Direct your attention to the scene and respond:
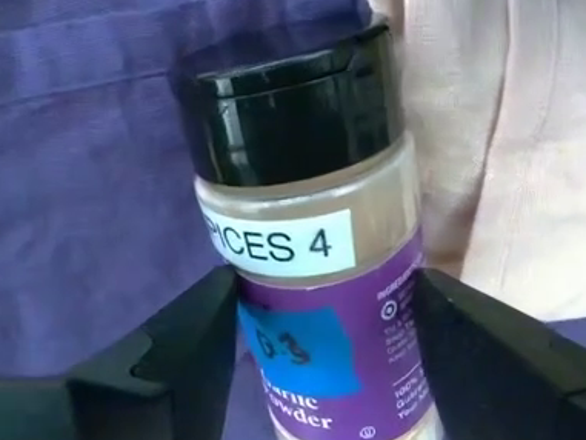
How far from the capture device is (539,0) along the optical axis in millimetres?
106

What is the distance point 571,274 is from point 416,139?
58 mm

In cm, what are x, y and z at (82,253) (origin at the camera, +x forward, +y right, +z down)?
(12.0, -5.2, 0.8)

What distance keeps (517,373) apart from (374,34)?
0.188ft

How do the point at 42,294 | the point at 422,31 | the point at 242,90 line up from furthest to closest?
the point at 42,294 > the point at 422,31 > the point at 242,90

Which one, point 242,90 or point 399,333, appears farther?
point 399,333

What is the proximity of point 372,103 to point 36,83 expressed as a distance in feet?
0.230

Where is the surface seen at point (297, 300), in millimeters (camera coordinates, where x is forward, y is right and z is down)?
(97, 1, 15)

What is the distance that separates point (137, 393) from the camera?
53mm

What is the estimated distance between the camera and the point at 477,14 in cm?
10.4

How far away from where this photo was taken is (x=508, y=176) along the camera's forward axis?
4.73 inches

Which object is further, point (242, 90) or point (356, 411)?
point (356, 411)

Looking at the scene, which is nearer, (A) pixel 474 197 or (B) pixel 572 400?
(B) pixel 572 400

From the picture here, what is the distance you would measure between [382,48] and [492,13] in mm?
34

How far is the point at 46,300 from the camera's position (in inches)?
4.88

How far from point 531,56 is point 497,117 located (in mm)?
15

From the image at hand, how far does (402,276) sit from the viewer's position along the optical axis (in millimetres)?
100

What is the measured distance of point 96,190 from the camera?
0.372 feet

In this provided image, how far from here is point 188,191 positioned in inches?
4.63

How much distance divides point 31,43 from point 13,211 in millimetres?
38

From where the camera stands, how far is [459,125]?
11.3cm

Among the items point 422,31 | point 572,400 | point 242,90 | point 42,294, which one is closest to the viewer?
point 572,400

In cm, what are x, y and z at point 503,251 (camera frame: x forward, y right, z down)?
(12.8, 5.3, 0.8)
